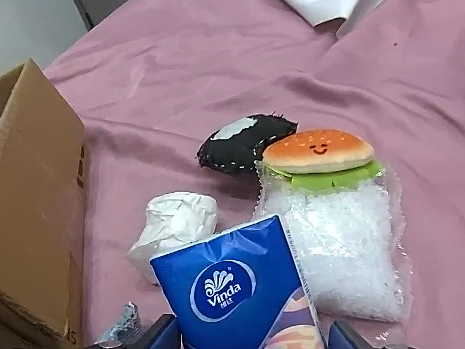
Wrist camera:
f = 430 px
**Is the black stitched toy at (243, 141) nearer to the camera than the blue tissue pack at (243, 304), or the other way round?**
That would be the blue tissue pack.

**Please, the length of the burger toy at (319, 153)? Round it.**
My estimate is 6 centimetres.

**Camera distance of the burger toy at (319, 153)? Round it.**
It's 21 centimetres away.

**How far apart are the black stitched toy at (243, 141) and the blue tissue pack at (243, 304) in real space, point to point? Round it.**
12 centimetres

